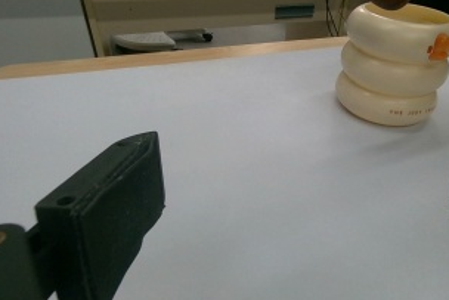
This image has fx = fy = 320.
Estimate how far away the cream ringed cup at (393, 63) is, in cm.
28.7
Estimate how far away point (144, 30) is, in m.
1.342
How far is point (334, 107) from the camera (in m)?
0.338
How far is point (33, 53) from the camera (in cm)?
118.4
